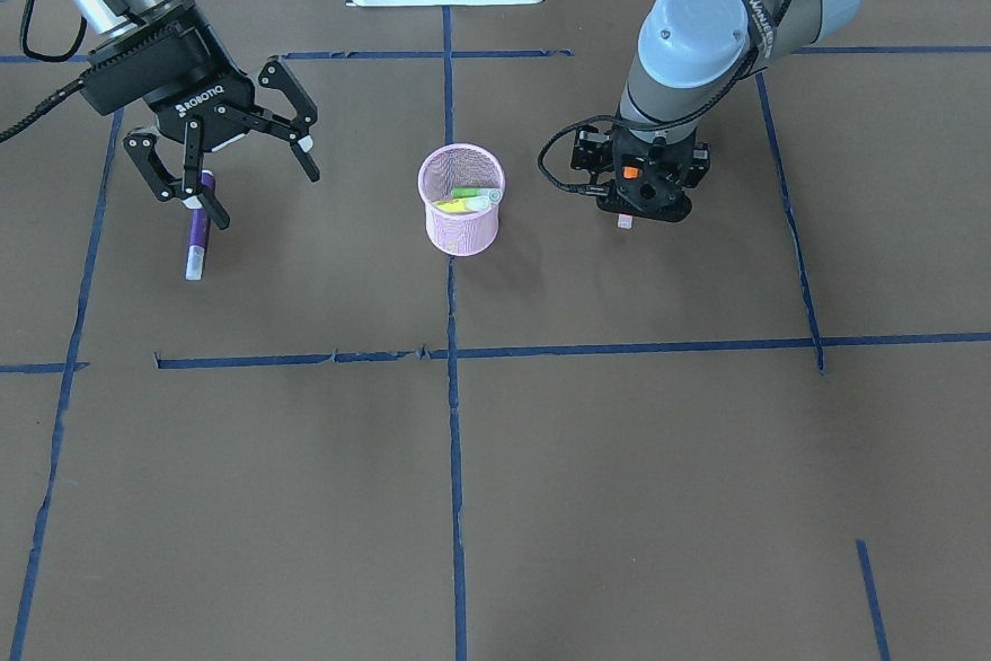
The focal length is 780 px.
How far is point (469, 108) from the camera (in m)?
0.96
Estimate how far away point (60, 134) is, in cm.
92.5
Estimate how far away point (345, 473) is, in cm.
78.2
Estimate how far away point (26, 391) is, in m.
0.80
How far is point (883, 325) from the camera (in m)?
0.87
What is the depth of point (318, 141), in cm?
93.4
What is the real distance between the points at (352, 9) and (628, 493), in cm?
68.9
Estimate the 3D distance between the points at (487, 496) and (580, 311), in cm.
22.1
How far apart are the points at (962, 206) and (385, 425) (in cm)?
72.5
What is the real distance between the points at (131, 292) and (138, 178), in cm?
14.3
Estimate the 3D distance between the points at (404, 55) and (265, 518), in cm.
57.5
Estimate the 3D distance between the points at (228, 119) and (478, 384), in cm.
36.8
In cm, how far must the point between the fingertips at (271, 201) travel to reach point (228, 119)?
8.3
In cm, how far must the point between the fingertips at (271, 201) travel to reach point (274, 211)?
23.0
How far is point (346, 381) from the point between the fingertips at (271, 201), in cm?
23.2
